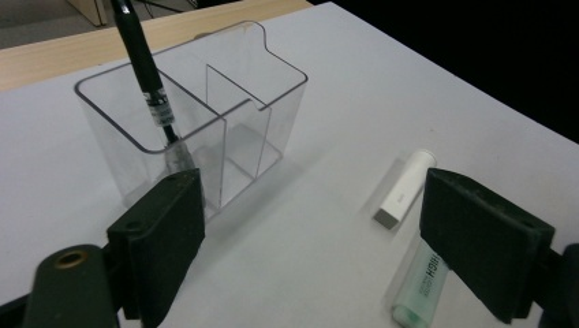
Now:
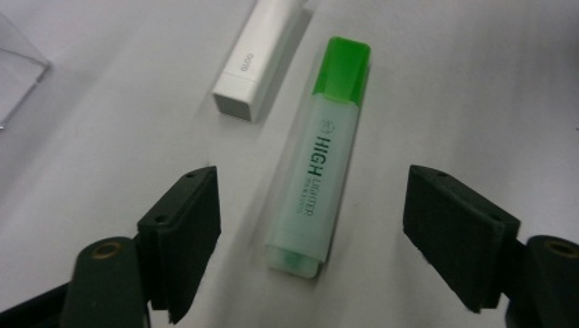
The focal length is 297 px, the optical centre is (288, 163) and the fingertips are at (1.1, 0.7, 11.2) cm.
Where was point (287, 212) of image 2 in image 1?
[412, 291]
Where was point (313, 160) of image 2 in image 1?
[429, 267]
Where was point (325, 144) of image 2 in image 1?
[436, 260]
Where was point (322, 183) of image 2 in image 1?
[433, 281]
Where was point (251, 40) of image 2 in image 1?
[404, 186]
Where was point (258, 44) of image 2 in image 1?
[408, 190]
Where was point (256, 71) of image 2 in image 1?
[405, 205]
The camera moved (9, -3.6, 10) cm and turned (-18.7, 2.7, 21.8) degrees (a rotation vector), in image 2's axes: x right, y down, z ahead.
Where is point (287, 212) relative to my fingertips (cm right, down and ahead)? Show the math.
Same point in image 1: (412, 291)
Lens distortion: small
Without the rotation = (412, 291) rotated by (18.7, -2.7, -21.8) degrees = (408, 141)
Parallax in x = 408 − 287 = 121 px
Pixels from centre = 408 − 288 = 120 px
Depth = (focal length × move right − pixels from centre × move ahead) / parallax = (297 × 9 − 120 × 10) / 121 = (2673 − 1200) / 121 = 1473 / 121 = 12.2 cm
Right of the camera = (x − centre x) × depth / focal length = (287 − 288) × 12.2 / 297 = 0.0 cm
Down from the camera = (y − centre y) × depth / focal length = (212 − 163) × 12.2 / 297 = 2.0 cm
From the fingertips = (right, down, depth) − fingertips = (0.0, 2.0, 12.2) − (1.1, 0.7, 11.2) = (-1.1, 1.3, 1.0) cm
Is that point where the fingertips would close? maybe
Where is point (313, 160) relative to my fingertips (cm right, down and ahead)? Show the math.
Same point in image 1: (429, 267)
Lens distortion: small
Without the rotation = (429, 267) rotated by (18.7, -2.7, -21.8) degrees = (418, 114)
Parallax in x = 418 − 313 = 105 px
Pixels from centre = 418 − 288 = 130 px
Depth = (focal length × move right − pixels from centre × move ahead) / parallax = (297 × 9 − 130 × 10) / 105 = (2673 − 1300) / 105 = 1373 / 105 = 13.1 cm
Right of the camera = (x − centre x) × depth / focal length = (313 − 288) × 13.1 / 297 = 1.1 cm
Down from the camera = (y − centre y) × depth / focal length = (160 − 163) × 13.1 / 297 = -0.1 cm
From the fingertips = (right, down, depth) − fingertips = (1.1, -0.1, 13.1) − (1.1, 0.7, 11.2) = (0.0, -0.8, 1.9) cm
Is that point where the fingertips would close? no
